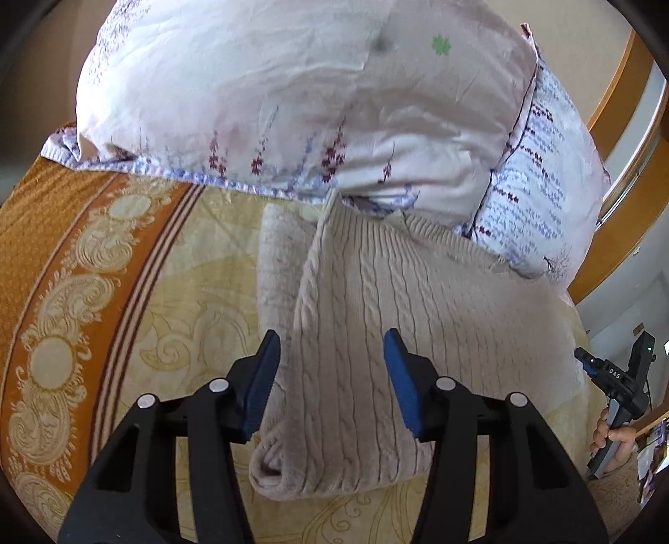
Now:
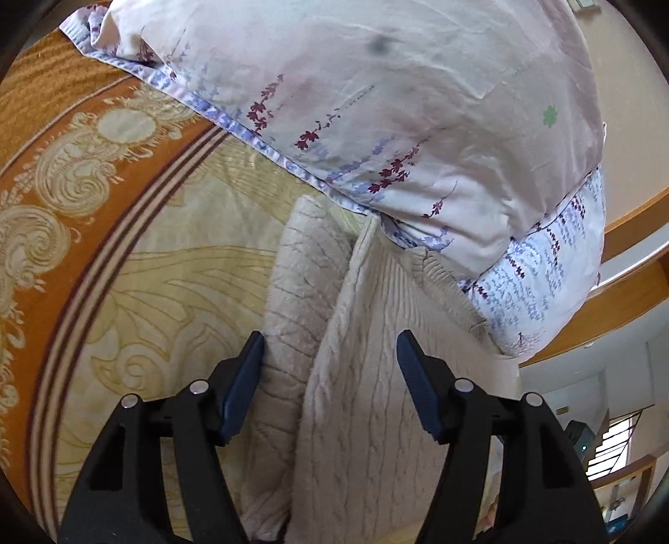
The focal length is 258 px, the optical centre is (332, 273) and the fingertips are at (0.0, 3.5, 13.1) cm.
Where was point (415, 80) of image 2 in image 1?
[303, 85]
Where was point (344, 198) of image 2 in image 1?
[312, 197]
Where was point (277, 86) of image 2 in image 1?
[217, 139]
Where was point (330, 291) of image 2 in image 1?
[301, 263]
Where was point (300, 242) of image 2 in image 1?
[270, 236]
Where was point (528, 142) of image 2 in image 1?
[434, 78]
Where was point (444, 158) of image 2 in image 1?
[370, 128]
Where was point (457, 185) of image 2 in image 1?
[395, 144]
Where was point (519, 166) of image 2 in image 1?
[442, 102]
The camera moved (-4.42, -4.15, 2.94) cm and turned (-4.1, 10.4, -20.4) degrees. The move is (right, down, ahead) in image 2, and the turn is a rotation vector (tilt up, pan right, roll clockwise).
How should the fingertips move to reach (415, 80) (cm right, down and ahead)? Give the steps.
In image 1: (303, 85)
Lens distortion: too large to triangulate
Estimated depth ≈ 11.3 cm
Right of the camera ≈ 4.8 cm
Down from the camera ≈ -11.2 cm
Offset = (right, down, depth) - fingertips = (4.8, -11.2, 11.3) - (0.0, 3.5, 13.1) = (4.8, -14.7, -1.8) cm
Between the fingers? no
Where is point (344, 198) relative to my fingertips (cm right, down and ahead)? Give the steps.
In image 1: (312, 197)
Lens distortion: small
With the camera's turn undone = (312, 197) rotated by (4.1, -10.4, 20.4) degrees = (296, 164)
Disparity in x = 296 - 344 = -48 px
Pixels from centre = 296 - 332 = -36 px
Depth = (focal length · move right - pixels from centre · move ahead) / disparity = (258 · (-4.42) - (-36) · 2.94) / (-48) = (-1140.36 - (-105.84)) / (-48) = -1034.52 / (-48) = 21.6 cm
Right of the camera ≈ 1.0 cm
Down from the camera ≈ -6.4 cm
Offset = (right, down, depth) - fingertips = (1.0, -6.4, 21.6) - (0.0, 3.5, 13.1) = (1.0, -9.9, 8.5) cm
Between the fingers? no
